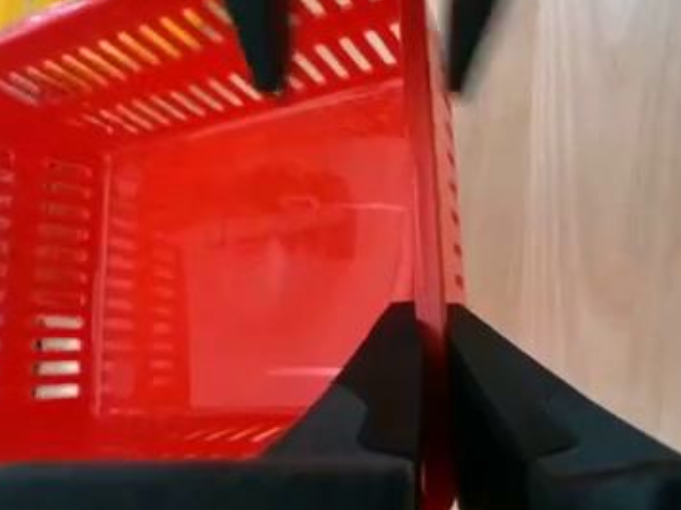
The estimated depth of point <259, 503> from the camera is 3.6 cm.
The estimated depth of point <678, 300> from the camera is 23.2 cm.
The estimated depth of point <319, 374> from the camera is 17.6 cm.
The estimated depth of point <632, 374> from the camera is 23.9 cm.
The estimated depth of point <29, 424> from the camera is 19.4 cm.
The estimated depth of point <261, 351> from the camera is 18.4 cm.
